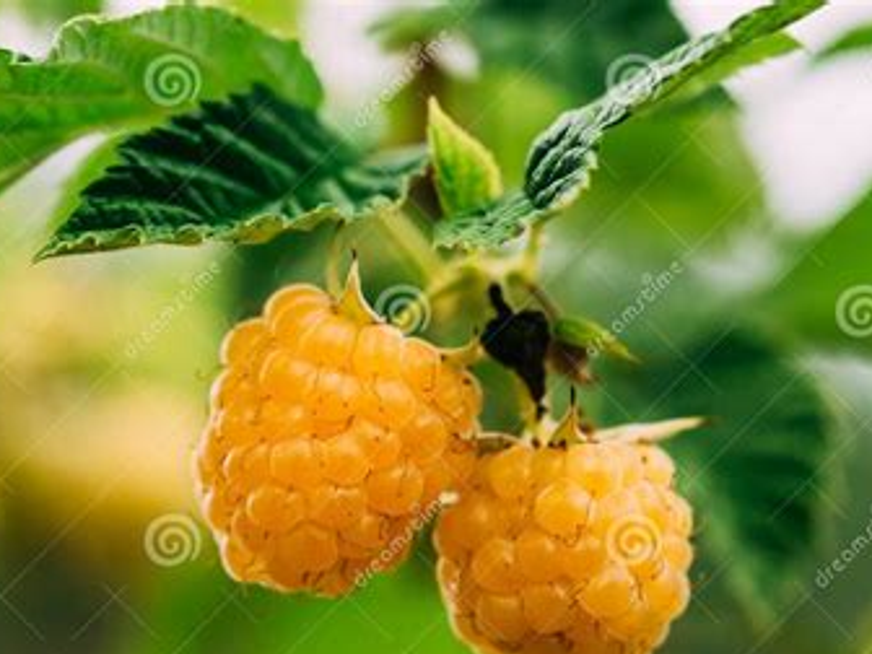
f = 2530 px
1. What distance separates the spot at pixel (x=504, y=618) from the camera?
A. 0.189 meters
B. 0.094 meters
A
2. For this image, determine the depth of the yellow raspberry at (x=328, y=442).
A. 0.266 meters
B. 0.182 meters
C. 0.125 meters
B
3. Estimate the distance between the camera and the serrated green leaf at (x=232, y=180).
A. 0.289 meters
B. 0.189 meters
C. 0.123 meters
D. 0.444 meters
B
4. The serrated green leaf at (x=232, y=180) to the spot at pixel (x=138, y=629), how far?
A. 0.100 meters
B. 0.218 meters
A
5. What's the distance between the yellow raspberry at (x=328, y=442) and the spot at pixel (x=94, y=60)?
A. 0.036 meters
B. 0.018 meters
A
6. Find the depth of the spot at pixel (x=138, y=629).
A. 0.279 meters
B. 0.399 meters
A
